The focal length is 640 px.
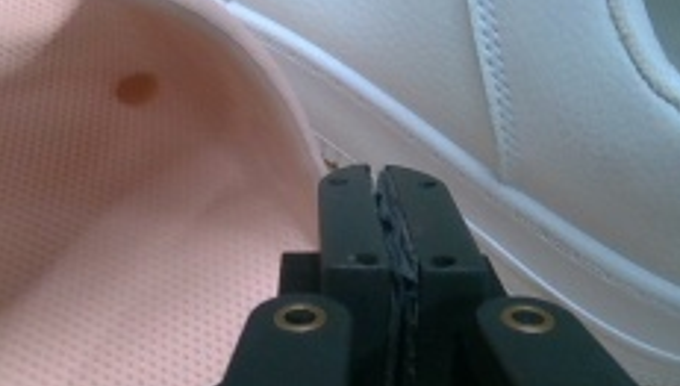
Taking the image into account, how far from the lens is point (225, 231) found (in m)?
0.16

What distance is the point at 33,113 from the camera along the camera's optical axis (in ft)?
0.53

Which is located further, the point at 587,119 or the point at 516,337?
the point at 587,119

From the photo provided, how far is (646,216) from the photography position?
0.12 m

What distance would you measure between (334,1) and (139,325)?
0.08 m

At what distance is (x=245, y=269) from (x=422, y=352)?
0.07 metres

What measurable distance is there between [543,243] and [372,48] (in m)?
0.06

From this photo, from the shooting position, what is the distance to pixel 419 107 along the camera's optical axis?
14.4 centimetres

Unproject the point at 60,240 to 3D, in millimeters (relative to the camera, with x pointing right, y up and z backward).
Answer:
(-65, -11, -149)

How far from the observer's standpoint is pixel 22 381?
0.12m

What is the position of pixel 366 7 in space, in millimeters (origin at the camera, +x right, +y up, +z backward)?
(6, 41, -143)

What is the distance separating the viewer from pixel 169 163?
0.16 meters

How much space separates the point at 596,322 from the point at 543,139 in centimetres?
4.6

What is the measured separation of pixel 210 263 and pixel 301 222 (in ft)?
0.08

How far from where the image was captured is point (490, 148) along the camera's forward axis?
0.446 ft

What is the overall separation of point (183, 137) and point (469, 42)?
7.6cm

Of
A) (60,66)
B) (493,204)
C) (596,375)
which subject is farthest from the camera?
(60,66)

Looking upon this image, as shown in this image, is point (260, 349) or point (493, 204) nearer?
point (260, 349)

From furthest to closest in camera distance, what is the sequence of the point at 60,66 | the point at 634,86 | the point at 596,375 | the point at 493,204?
the point at 60,66, the point at 493,204, the point at 634,86, the point at 596,375

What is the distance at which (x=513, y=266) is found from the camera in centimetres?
14.9

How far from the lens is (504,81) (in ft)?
0.42

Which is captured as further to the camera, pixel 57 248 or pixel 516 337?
pixel 57 248

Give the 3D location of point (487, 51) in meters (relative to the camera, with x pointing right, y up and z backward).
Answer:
(0.029, 0.028, -0.127)
